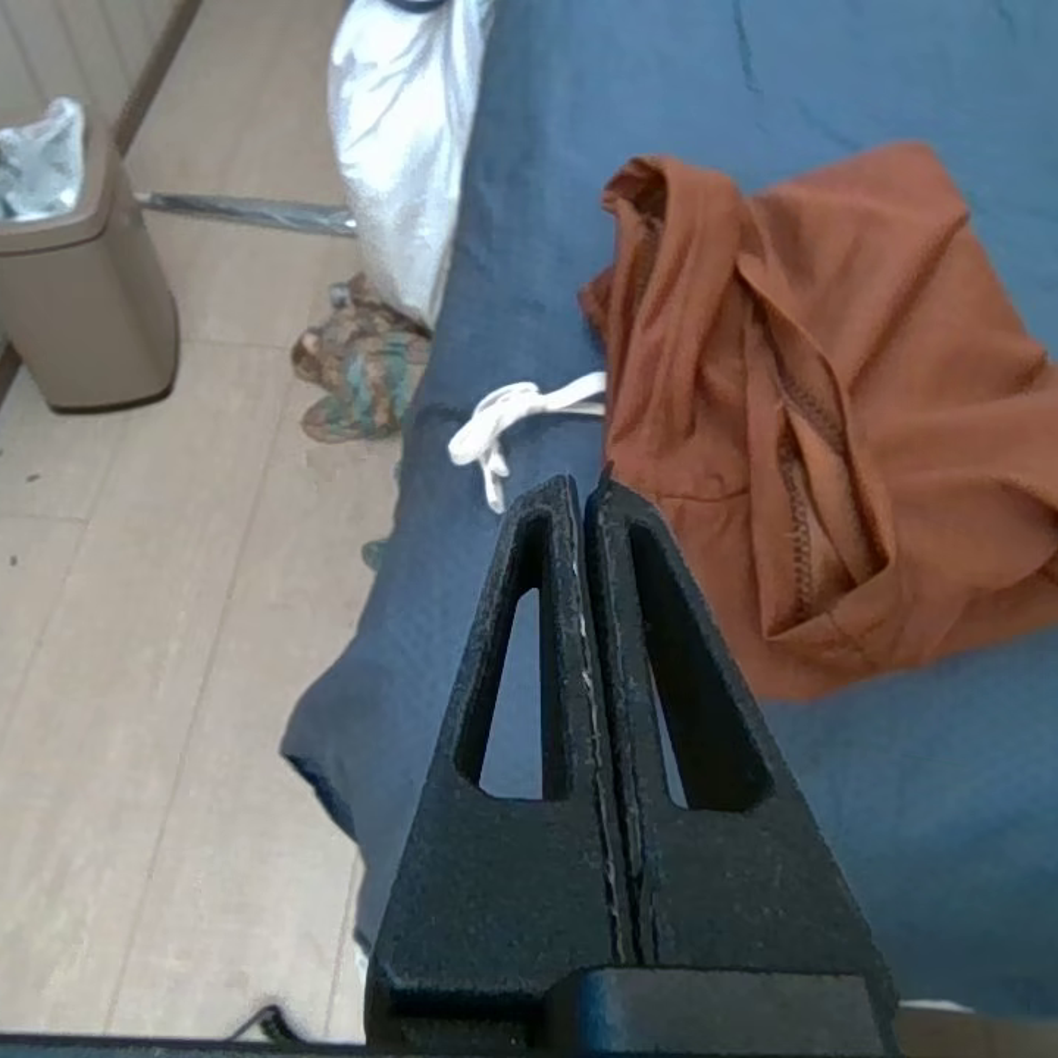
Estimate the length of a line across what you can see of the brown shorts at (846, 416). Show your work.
True size ≈ 26.6 cm
Edges: (679, 163), (996, 641)
Size in the image = √((996 − 679)² + (641 − 163)²) = 574 px
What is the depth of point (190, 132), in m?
1.527
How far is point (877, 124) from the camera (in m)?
0.638
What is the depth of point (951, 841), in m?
0.409
